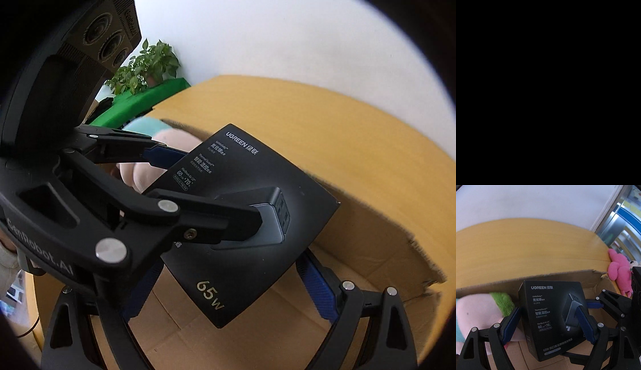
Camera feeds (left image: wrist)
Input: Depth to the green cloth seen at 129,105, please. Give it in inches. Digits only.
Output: 32.5
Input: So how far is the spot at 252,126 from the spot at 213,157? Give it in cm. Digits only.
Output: 26.3
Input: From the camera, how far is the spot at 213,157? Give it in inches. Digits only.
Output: 5.1
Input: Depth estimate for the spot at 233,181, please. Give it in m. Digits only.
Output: 0.119
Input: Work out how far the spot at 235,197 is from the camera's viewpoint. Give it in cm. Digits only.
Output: 11.0
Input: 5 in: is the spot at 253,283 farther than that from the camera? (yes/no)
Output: No
